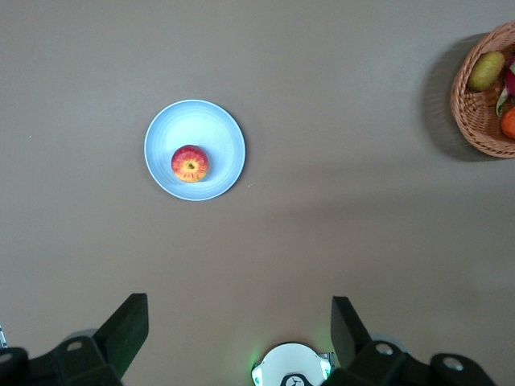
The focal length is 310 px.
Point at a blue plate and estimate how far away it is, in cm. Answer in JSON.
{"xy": [201, 124], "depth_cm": 62.3}
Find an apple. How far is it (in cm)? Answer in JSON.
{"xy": [190, 162], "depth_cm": 58.1}
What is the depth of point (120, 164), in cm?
64.1
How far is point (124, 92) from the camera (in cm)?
61.2
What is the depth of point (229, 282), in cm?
70.5
